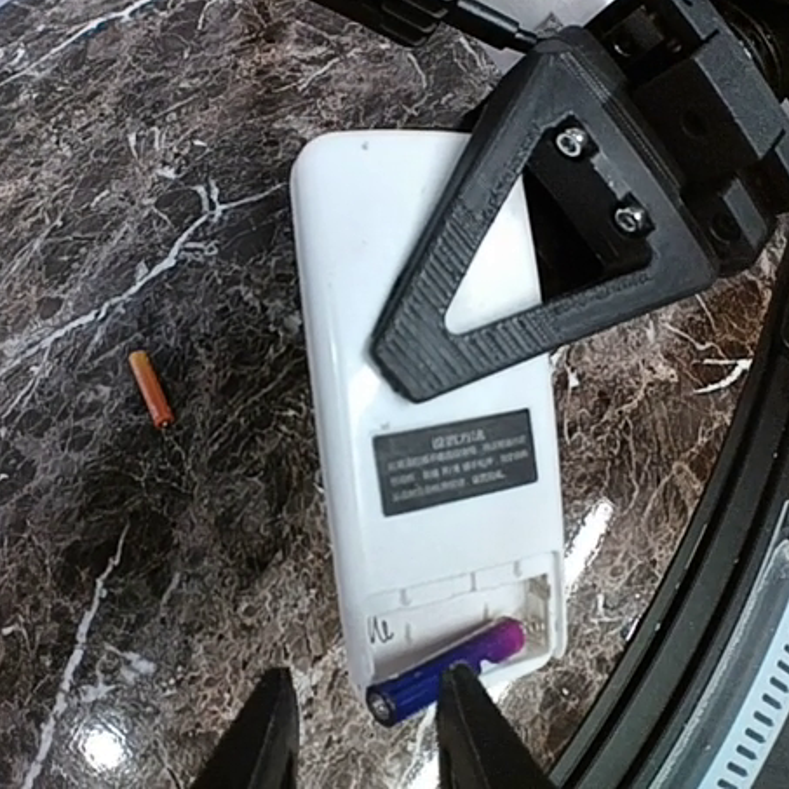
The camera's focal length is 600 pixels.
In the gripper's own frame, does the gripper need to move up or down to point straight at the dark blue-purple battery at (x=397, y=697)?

down

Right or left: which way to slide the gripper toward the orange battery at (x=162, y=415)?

left

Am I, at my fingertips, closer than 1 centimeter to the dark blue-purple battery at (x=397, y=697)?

nope

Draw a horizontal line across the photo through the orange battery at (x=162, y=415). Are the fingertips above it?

nope

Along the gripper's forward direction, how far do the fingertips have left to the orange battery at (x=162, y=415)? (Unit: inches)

7.6 inches

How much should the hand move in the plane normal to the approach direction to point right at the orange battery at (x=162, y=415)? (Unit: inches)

3.9 inches left, 2.0 inches down

